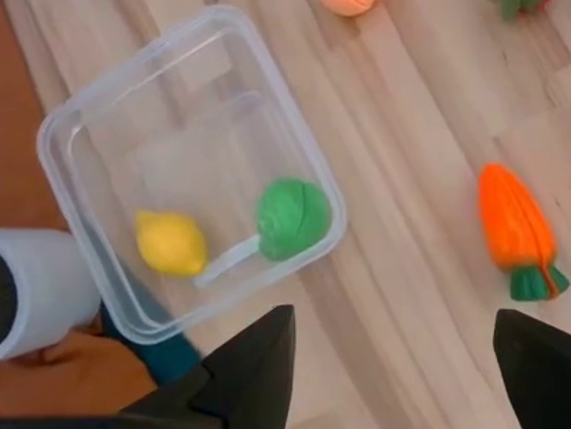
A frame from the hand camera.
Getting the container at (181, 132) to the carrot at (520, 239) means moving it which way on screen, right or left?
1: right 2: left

1

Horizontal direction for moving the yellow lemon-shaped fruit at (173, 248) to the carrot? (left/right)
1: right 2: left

1

